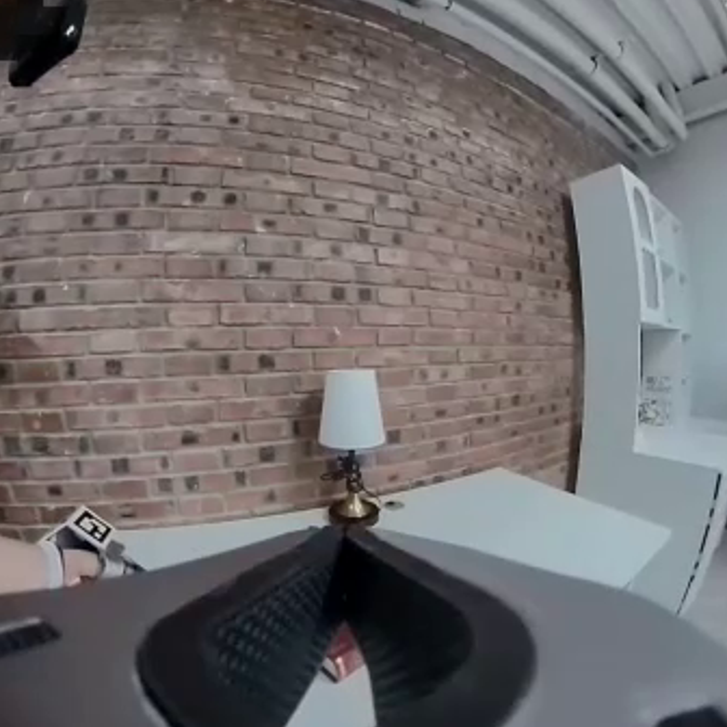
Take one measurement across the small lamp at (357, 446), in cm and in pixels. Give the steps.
Real size ≈ 12.0 cm
Opposite edges: (325, 446), (379, 446)
Size in the image = 379 − 325 = 54 px
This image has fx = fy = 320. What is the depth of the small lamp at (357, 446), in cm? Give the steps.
Depth = focal length × real size / size in the image = 320 × 12.0 / 54 = 71.1 cm
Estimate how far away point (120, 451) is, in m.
0.660
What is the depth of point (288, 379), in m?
0.814
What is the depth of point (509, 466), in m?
1.128
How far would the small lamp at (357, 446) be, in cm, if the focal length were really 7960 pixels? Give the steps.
Depth = focal length × real size / size in the image = 7960 × 12.0 / 54 = 1768.9 cm
